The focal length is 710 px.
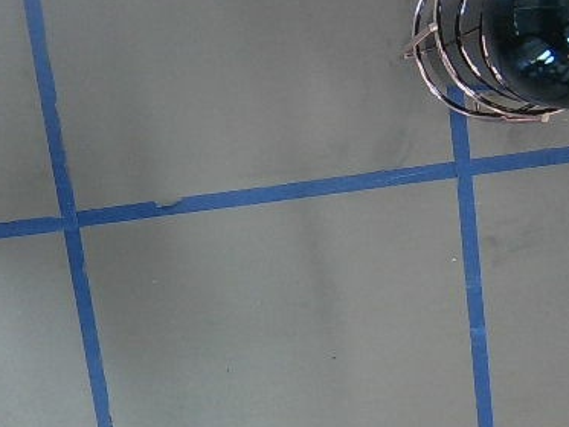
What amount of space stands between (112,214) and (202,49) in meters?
0.115

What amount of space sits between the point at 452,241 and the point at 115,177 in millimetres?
213

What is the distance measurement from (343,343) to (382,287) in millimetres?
44

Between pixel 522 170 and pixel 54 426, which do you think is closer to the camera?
pixel 522 170

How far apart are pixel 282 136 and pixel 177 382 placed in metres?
0.171

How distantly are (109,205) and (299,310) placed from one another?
0.445ft

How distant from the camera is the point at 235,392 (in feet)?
1.488

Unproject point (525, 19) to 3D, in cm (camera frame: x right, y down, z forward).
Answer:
(8.9, -7.2, 25.9)

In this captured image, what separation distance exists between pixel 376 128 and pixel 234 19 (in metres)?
0.107

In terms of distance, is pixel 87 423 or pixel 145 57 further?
pixel 87 423

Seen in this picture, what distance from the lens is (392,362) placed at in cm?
44.8

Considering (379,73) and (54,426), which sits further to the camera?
(54,426)

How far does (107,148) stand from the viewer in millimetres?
436

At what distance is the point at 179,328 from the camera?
0.449 m

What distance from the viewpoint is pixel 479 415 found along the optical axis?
0.451 meters

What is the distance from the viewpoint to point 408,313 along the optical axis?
0.444 meters

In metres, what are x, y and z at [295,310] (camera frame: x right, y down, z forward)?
(0.007, 0.062, 0.446)

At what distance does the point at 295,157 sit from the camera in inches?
17.07

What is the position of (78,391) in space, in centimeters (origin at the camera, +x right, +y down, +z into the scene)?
(-13.3, 11.5, 45.6)

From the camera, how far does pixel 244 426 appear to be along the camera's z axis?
1.497 feet

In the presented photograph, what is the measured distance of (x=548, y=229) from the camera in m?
0.435
